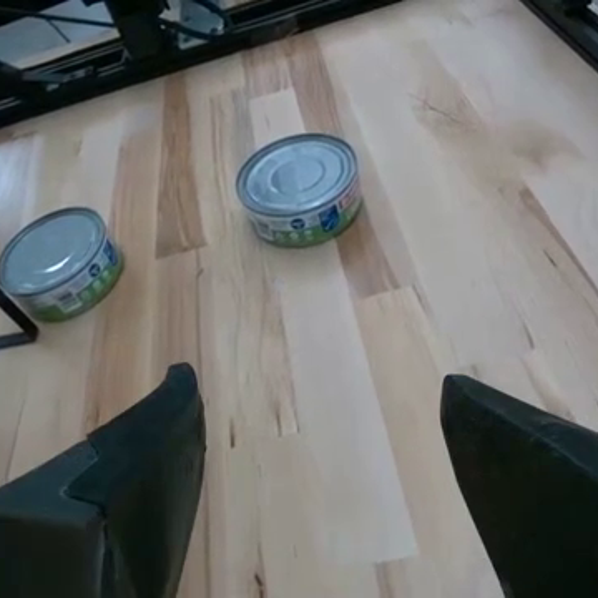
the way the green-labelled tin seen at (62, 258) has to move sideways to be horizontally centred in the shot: right.
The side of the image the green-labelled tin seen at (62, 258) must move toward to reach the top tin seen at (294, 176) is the right.
